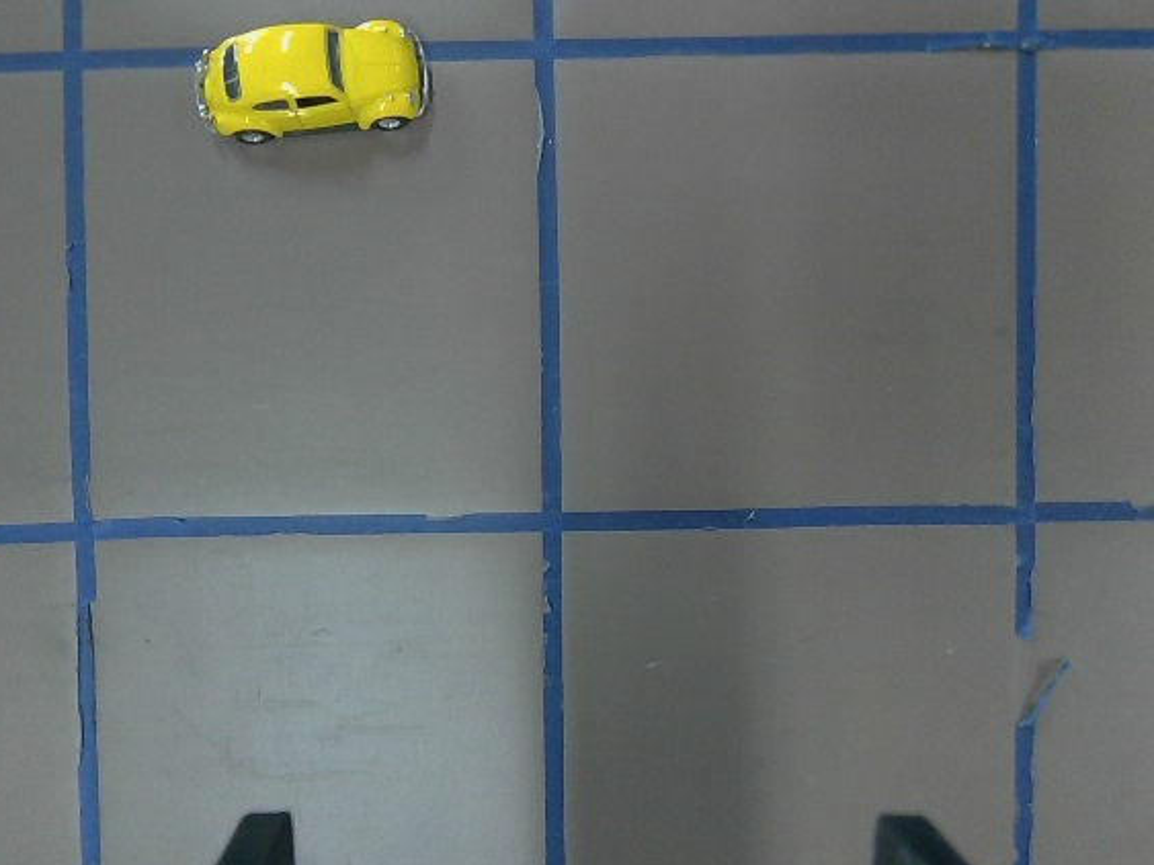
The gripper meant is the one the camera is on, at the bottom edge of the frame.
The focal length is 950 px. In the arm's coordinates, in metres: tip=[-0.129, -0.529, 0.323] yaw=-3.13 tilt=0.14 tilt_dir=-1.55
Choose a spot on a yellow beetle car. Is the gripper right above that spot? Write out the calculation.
Yellow beetle car: at (281, 80)
Spot straight below the gripper: (535, 627)
Error right in the picture ≈ -0.115 m
Error up in the picture ≈ 0.263 m
Picture right, in the arm's axes = (cos(yaw), sin(yaw)) = (cos(-3.13), sin(-3.13)) = (-1.000, -0.012)
Picture up, in the arm's axes = (-sin(yaw), cos(yaw)) = (0.012, -1.000)
Move = error right × picture right + error up × picture up = -0.115 × (-1.000, -0.012) + 0.263 × (0.012, -1.000) = (0.118, -0.262) m
New position = tip + move = (-0.129, -0.529) + (0.118, -0.262) = (-0.011, -0.791) m
Length of the move = √(0.118² + (-0.262)²) = 0.287 m
Lined up (within 0.02 m)? 0.287 ≥ 0.02, so no
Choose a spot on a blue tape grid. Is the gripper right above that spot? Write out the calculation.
Blue tape grid: at (550, 50)
Spot straight below the gripper: (535, 627)
Error right in the picture ≈ 0.013 m
Error up in the picture ≈ 0.294 m
Picture right, in the arm's axes = (cos(yaw), sin(yaw)) = (cos(-3.13), sin(-3.13)) = (-1.000, -0.012)
Picture up, in the arm's axes = (-sin(yaw), cos(yaw)) = (0.012, -1.000)
Move = error right × picture right + error up × picture up = 0.013 × (-1.000, -0.012) + 0.294 × (0.012, -1.000) = (-0.009, -0.294) m
New position = tip + move = (-0.129, -0.529) + (-0.009, -0.294) = (-0.138, -0.823) m
Length of the move = √((-0.009)² + (-0.294)²) = 0.294 m
Lined up (within 0.02 m)? 0.294 ≥ 0.02, so no
